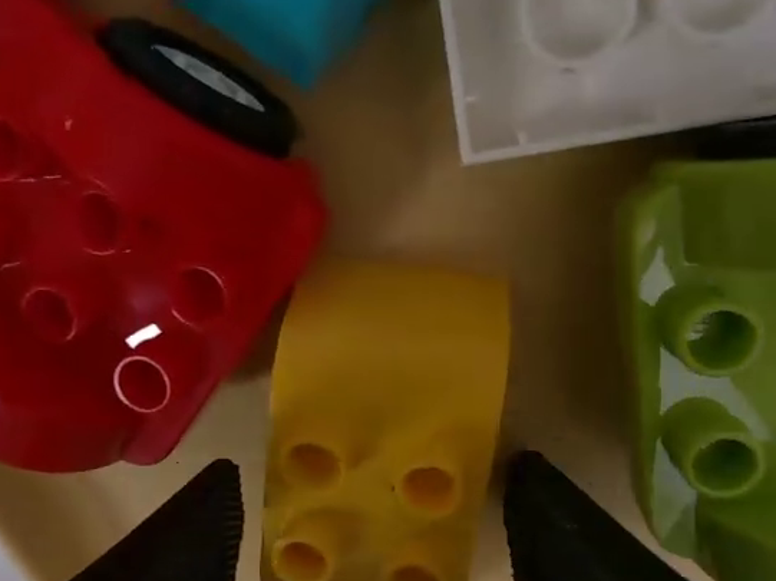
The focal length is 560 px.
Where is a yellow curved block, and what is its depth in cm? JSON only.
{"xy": [389, 366], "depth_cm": 7.5}
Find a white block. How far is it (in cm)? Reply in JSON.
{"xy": [618, 35], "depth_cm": 5.8}
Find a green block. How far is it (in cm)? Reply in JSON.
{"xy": [748, 350], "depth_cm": 6.4}
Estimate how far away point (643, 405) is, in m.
0.071
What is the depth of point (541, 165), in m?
0.081
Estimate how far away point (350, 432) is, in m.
0.076
